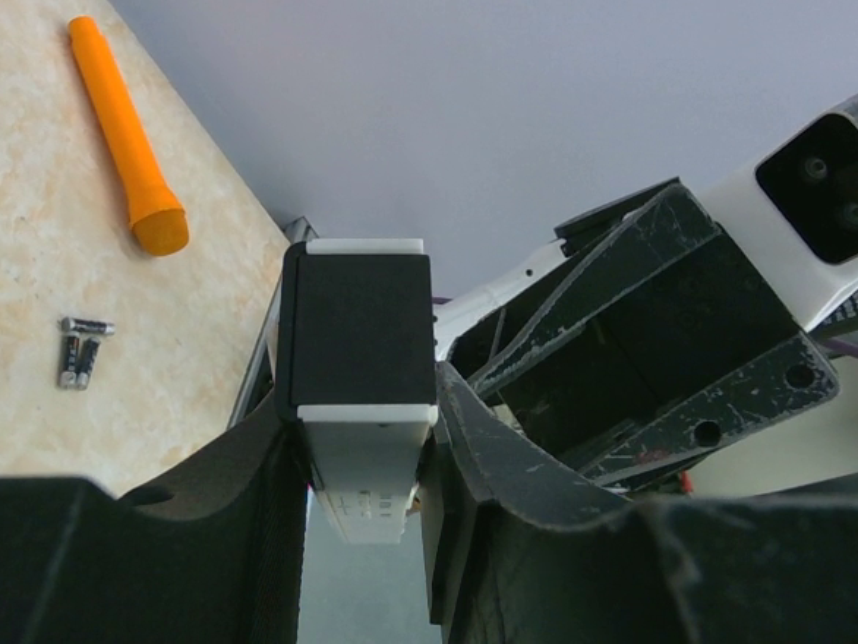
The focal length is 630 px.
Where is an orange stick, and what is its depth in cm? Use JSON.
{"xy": [158, 215], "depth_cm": 54.9}
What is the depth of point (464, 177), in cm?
82.3
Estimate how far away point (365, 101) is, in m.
0.772
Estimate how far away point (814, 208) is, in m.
0.204
